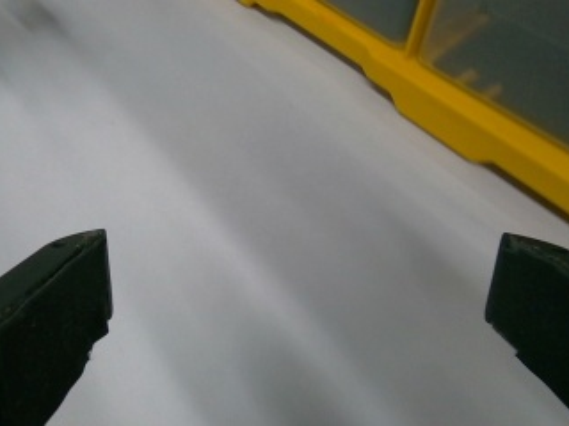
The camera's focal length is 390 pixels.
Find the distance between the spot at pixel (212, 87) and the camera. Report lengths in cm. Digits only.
23.3
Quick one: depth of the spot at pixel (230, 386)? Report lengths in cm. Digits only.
14.6
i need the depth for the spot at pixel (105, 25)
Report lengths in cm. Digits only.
26.8
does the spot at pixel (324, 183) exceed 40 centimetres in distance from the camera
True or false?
False.
